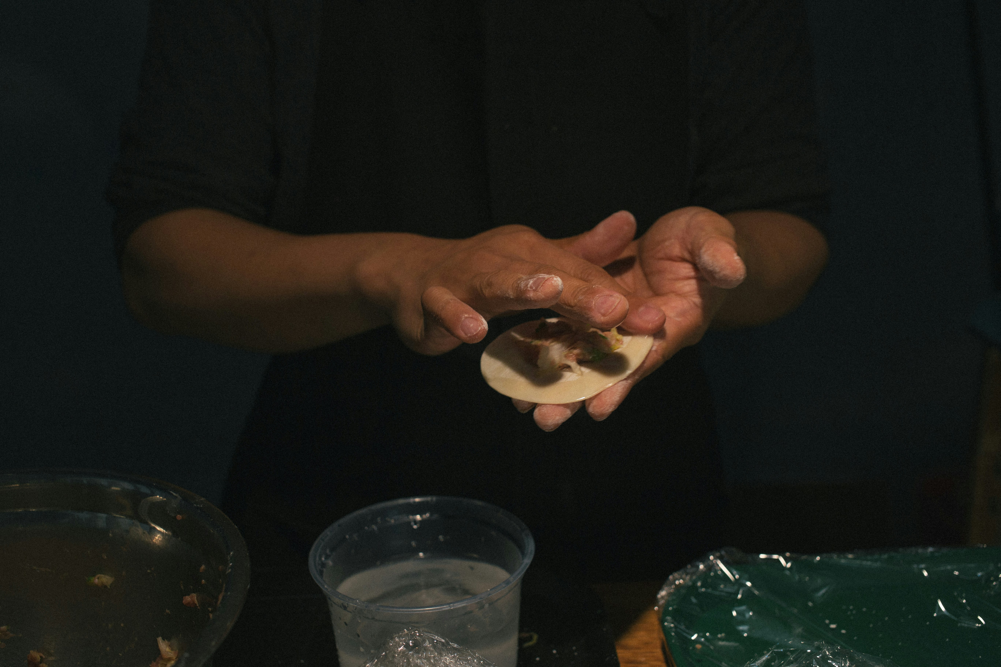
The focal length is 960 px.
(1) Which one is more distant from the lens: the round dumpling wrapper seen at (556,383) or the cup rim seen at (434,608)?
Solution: The round dumpling wrapper is more distant.
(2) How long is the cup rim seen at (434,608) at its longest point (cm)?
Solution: That's around 10.9 centimetres.
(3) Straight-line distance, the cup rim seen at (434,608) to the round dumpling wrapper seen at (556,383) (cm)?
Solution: It comes to 17.0 centimetres.
